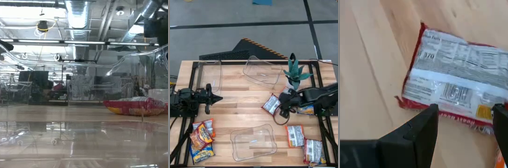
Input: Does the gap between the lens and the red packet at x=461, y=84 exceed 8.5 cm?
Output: yes
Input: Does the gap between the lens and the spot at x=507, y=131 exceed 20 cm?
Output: no
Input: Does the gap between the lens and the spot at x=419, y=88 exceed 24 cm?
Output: no
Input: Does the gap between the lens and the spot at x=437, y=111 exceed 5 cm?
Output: yes
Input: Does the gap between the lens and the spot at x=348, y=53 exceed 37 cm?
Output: no
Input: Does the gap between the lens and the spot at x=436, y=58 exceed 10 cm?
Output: yes
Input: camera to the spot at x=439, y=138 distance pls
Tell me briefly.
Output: 18 cm, roughly.
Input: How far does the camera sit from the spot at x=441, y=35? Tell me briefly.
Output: It's about 16 cm away.
